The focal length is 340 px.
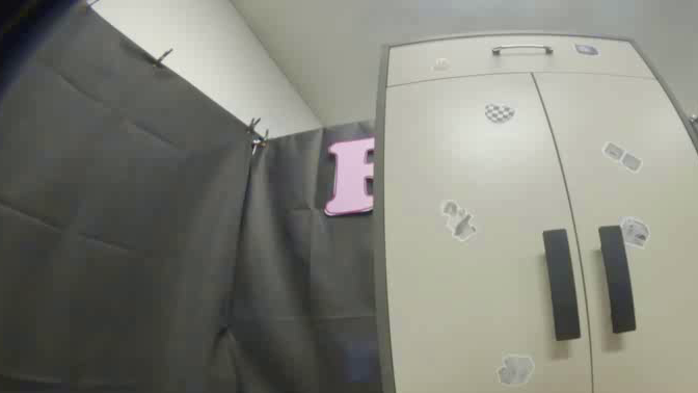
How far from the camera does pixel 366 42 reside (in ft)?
7.102

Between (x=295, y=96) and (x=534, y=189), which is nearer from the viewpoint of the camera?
(x=534, y=189)

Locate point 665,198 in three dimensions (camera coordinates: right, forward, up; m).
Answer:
(0.413, 0.299, 0.026)

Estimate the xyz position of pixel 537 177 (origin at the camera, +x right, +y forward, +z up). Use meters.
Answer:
(0.249, 0.398, 0.039)

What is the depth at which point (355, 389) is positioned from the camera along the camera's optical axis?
2.800ft

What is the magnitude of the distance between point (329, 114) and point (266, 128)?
1472 millimetres

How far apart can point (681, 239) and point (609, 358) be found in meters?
0.208

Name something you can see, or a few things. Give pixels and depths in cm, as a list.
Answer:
- shoe cabinet [473, 320]: 35.3 cm

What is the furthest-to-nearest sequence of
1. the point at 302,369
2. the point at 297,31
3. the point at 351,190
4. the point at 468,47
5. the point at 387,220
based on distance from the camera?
1. the point at 297,31
2. the point at 351,190
3. the point at 302,369
4. the point at 468,47
5. the point at 387,220

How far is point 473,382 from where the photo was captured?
321mm

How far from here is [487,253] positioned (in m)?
0.381

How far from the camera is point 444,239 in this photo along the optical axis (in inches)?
16.23

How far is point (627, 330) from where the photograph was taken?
0.227 meters

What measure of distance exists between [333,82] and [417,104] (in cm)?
221.9

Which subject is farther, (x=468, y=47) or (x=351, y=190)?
(x=351, y=190)

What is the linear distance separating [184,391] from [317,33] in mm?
2332

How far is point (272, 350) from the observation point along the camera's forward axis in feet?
3.112

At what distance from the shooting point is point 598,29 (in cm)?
155.8
